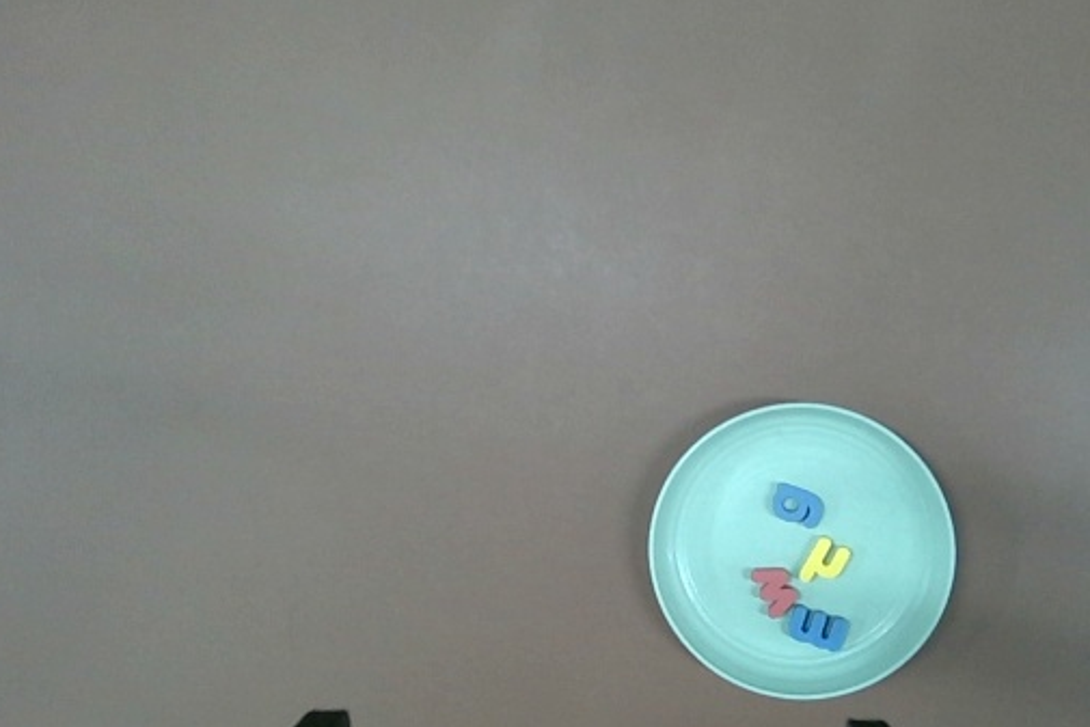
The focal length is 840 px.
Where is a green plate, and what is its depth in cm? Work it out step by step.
Location: (719, 527)
Edges: (648, 551), (955, 551)
Size in the image = 955 - 648 = 307 px
Real size ≈ 20.0 cm
Distance from the camera = focal length × real size / size in the image = 840 × 20.0 / 307 = 54.7 cm
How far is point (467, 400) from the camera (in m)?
0.597
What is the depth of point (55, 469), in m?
0.643
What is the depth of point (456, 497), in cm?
60.5
